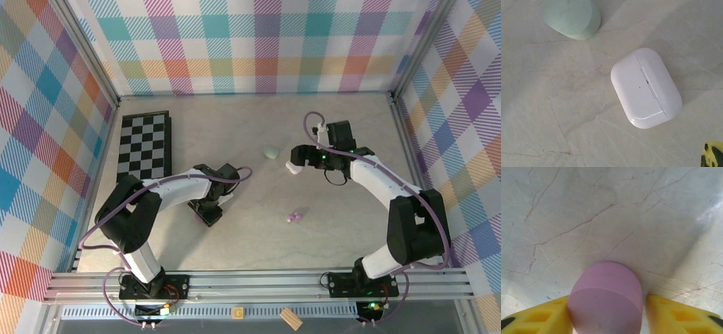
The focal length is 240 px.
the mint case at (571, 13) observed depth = 21 centimeters
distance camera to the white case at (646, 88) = 18 centimeters
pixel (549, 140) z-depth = 24 centimeters
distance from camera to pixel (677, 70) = 19 centimeters
